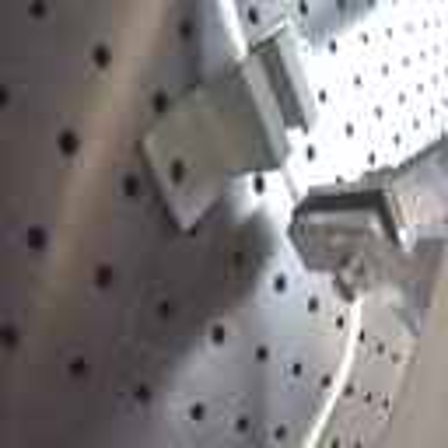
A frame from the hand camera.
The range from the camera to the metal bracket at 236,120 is 12 centimeters.
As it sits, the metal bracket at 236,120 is 3 centimeters tall.
